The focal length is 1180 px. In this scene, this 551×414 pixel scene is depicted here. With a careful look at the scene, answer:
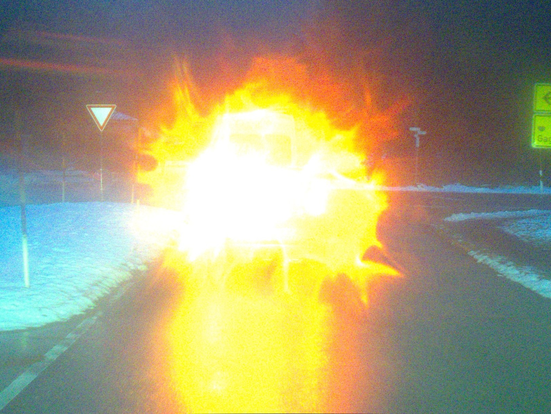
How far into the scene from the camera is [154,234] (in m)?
21.8

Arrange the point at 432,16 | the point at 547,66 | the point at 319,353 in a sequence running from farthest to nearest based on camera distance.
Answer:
the point at 432,16, the point at 547,66, the point at 319,353

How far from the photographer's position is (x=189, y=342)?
1032 cm

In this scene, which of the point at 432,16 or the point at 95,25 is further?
the point at 432,16

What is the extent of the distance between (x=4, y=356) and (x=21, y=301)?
2.28 meters

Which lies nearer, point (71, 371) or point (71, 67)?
point (71, 371)

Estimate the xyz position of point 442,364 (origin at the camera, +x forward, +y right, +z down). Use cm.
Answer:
(948, 134, 125)

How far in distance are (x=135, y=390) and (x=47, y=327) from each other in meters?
3.55

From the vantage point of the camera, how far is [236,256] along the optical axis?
1575cm

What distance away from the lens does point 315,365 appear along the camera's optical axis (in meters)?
9.37

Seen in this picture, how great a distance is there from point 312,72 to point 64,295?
60.3 m

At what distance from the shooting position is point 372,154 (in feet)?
228

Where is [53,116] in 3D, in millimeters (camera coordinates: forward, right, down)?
(32865, -6193, -2486)

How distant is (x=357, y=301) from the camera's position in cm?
1373

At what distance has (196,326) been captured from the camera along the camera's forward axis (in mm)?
11645

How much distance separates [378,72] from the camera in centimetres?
6732

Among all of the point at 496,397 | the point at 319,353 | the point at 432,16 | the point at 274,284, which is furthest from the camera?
the point at 432,16

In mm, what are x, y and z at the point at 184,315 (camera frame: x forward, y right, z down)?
(12442, -961, 1131)

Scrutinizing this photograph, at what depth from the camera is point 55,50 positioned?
32.6 meters

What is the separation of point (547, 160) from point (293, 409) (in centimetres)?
1794

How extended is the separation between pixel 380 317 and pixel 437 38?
5764cm

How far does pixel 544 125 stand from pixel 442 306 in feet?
39.2

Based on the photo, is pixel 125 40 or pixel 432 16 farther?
pixel 432 16
